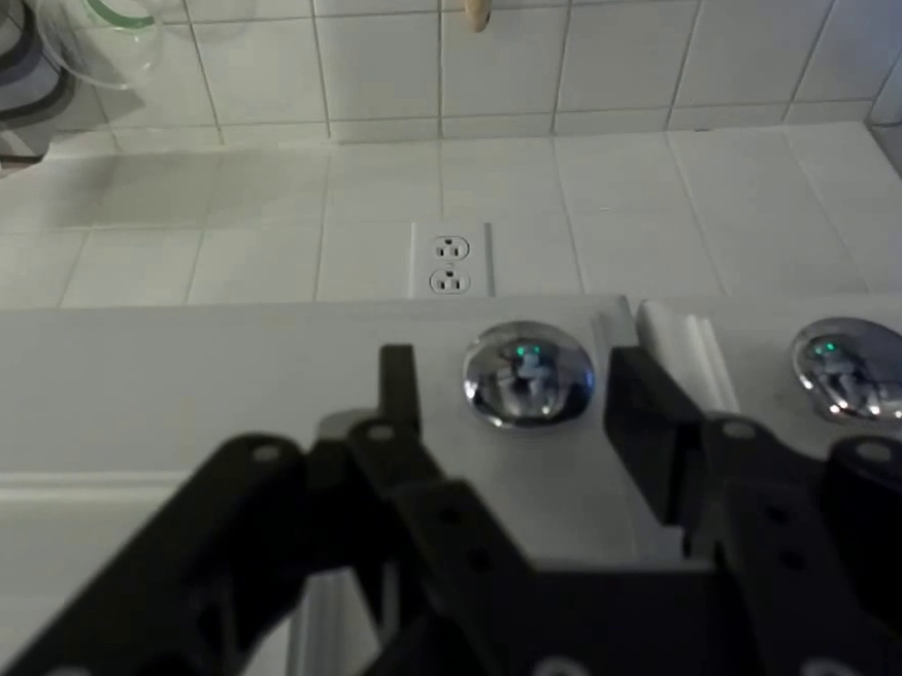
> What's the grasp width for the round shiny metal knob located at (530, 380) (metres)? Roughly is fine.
0.03
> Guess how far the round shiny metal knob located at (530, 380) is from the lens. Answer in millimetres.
183
